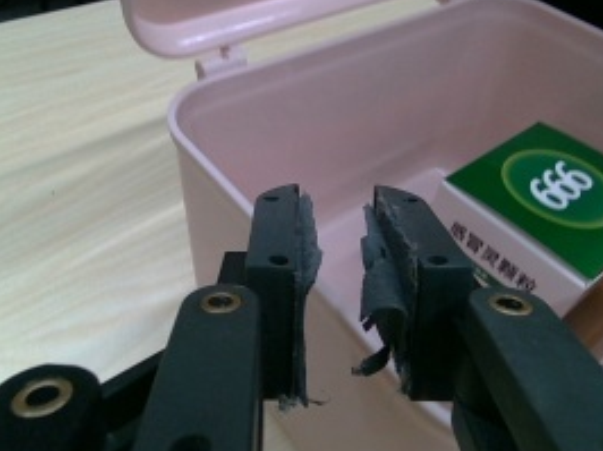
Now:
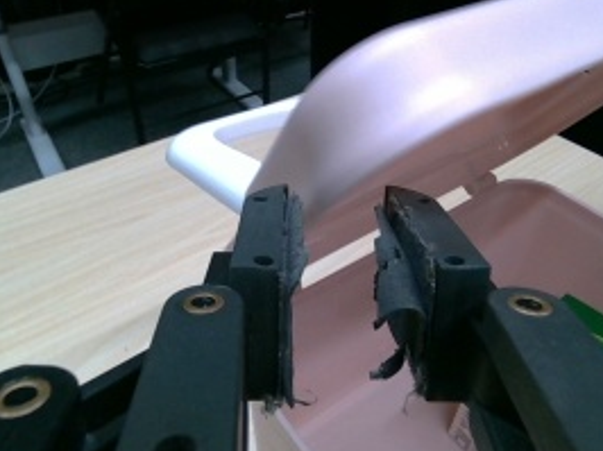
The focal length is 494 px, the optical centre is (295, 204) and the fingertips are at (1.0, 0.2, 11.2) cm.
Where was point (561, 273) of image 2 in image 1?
[535, 103]
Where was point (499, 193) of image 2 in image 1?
[474, 9]
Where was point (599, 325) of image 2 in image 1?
[577, 146]
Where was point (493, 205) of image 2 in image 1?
[466, 21]
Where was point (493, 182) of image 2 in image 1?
out of view
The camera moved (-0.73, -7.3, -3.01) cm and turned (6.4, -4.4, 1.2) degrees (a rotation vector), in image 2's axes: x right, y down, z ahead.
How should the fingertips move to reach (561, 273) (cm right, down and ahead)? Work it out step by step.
Same point in image 1: (535, 103)
Lens distortion: small
With the camera's turn undone = (535, 103) rotated by (-6.4, 4.4, -1.2) degrees = (577, 151)
Disparity in y = 151 − 273 = -122 px
Pixels from centre = 151 − 204 = -53 px
Depth = (focal length × move down − pixels from centre × move ahead) / disparity = (494 × (-7.3) − (-53) × (-3.01)) / (-122) = (-3606.2 − 159.53) / (-122) = -3765.73 / (-122) = 30.9 cm
Right of the camera ≈ 16.8 cm
Down from the camera ≈ 4.3 cm
From the fingertips = (right, down, depth) − fingertips = (16.8, 4.3, 30.9) − (1.0, 0.2, 11.2) = (15.8, 4.1, 19.7) cm
Between the fingers? no
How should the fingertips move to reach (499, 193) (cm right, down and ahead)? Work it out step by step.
Same point in image 1: (474, 9)
Lens distortion: small
With the camera's turn undone = (474, 9) rotated by (-6.4, 4.4, -1.2) degrees = (507, 61)
Disparity in y = 61 − 193 = -132 px
Pixels from centre = 61 − 204 = -143 px
Depth = (focal length × move down − pixels from centre × move ahead) / disparity = (494 × (-7.3) − (-143) × (-3.01)) / (-132) = (-3606.2 − 430.43) / (-132) = -4036.63 / (-132) = 30.6 cm
Right of the camera ≈ 12.8 cm
Down from the camera ≈ -0.7 cm
From the fingertips = (right, down, depth) − fingertips = (12.8, -0.7, 30.6) − (1.0, 0.2, 11.2) = (11.8, -0.9, 19.4) cm
Between the fingers? no
